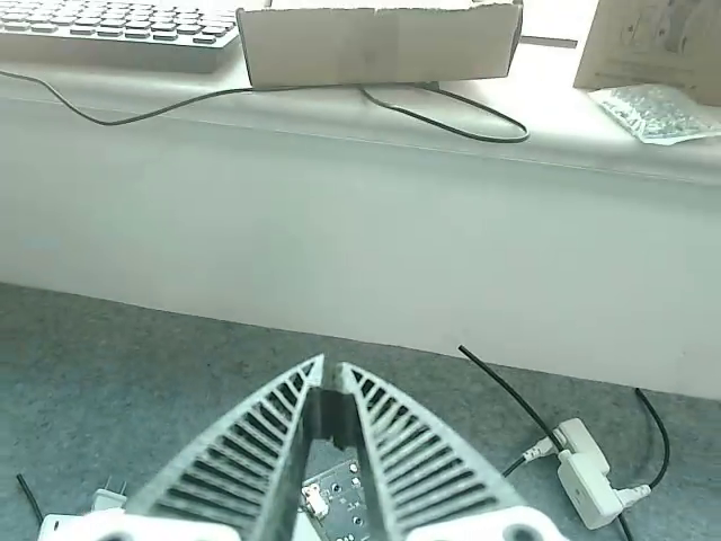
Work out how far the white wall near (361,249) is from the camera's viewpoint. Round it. 46 cm.
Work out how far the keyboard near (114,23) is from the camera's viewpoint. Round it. 38 cm.
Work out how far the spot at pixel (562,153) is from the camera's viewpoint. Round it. 34 cm.
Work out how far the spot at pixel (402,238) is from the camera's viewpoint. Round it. 44 cm.
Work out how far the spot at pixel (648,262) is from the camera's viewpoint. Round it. 41 cm.
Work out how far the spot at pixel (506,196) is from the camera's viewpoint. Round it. 40 cm.
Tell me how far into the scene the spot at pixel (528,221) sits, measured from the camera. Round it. 41 cm.
